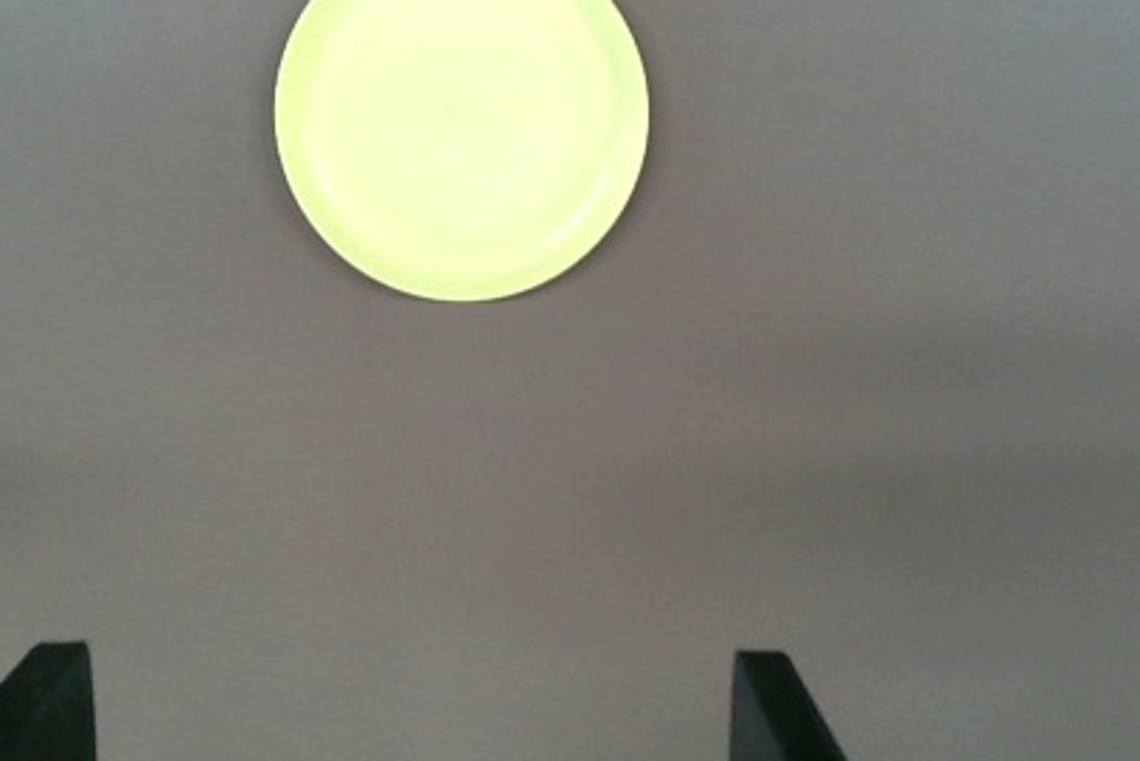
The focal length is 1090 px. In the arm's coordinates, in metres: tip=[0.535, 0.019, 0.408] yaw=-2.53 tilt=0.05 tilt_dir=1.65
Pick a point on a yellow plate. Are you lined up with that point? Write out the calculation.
Yellow plate: pixel (461, 80)
Where the gripper would land: (487, 275)
Error right in the image ≈ -0.011 m
Error up in the image ≈ 0.098 m
Image right, in the arm's axes = (cos(yaw), sin(yaw)) = (cos(-2.53), sin(-2.53)) = (-0.819, -0.574)
Image up, in the arm's axes = (-sin(yaw), cos(yaw)) = (0.574, -0.819)
Move = error right × image right + error up × image up = -0.011 × (-0.819, -0.574) + 0.098 × (0.574, -0.819) = (0.065, -0.074) m
New position = tip + move = (0.535, 0.019) + (0.065, -0.074) = (0.600, -0.055) m
Distance to move = √(0.065² + (-0.074)²) = 0.098 m
Lined up (within 0.02 m)? 0.098 ≥ 0.02, so no
